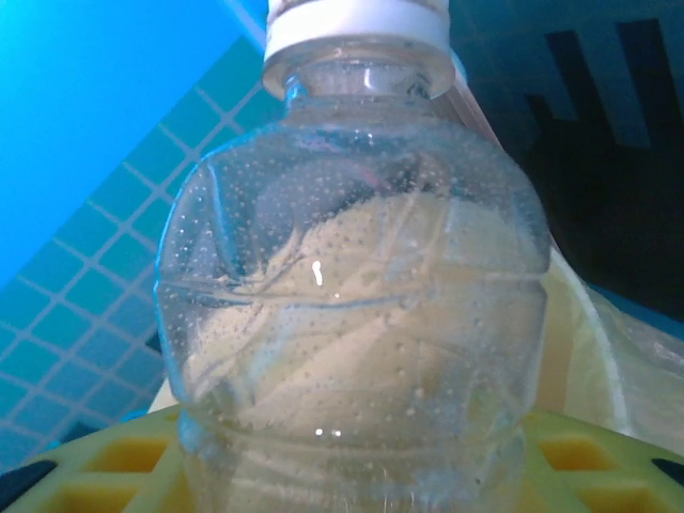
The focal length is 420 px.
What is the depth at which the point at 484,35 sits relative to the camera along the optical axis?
273mm

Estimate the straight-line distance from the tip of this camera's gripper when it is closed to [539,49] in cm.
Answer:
25.1

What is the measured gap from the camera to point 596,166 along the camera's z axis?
0.961 ft

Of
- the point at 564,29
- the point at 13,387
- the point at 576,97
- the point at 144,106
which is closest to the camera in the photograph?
the point at 564,29

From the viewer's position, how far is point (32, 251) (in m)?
0.296

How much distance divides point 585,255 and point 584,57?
9.57 inches

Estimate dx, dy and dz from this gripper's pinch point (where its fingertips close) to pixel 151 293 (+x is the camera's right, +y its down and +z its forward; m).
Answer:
(-0.158, -0.008, 0.245)

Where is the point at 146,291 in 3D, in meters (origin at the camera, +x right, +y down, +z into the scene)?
(-0.159, 0.025, 0.336)

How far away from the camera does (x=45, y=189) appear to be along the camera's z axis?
28.5cm

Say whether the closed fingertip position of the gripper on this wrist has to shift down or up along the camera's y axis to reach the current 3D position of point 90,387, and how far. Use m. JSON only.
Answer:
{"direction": "down", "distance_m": 0.072}

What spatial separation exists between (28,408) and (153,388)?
0.093 meters

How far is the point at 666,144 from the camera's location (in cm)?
23.4

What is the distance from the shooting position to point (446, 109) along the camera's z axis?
0.337 meters

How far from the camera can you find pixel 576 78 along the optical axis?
24.4 cm

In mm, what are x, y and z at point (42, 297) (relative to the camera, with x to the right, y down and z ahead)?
(-225, 28, 310)

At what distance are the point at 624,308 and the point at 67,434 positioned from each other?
53.7 cm

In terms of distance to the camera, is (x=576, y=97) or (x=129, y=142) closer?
(x=576, y=97)

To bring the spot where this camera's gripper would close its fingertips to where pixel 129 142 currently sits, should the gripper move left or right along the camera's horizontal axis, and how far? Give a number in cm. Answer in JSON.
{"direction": "left", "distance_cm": 15.3}

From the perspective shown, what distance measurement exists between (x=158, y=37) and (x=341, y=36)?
0.247 metres

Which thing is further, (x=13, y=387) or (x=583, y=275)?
(x=583, y=275)

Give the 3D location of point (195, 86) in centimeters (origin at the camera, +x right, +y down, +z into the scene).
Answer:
(-10.6, -12.4, 29.5)

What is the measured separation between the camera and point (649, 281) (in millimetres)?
362

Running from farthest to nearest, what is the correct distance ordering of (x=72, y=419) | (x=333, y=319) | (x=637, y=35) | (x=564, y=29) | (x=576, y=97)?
1. (x=72, y=419)
2. (x=576, y=97)
3. (x=564, y=29)
4. (x=637, y=35)
5. (x=333, y=319)

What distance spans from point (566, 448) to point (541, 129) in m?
0.291

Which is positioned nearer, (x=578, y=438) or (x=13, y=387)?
(x=578, y=438)

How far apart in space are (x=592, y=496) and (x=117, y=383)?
1.255 ft

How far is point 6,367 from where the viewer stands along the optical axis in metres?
0.318
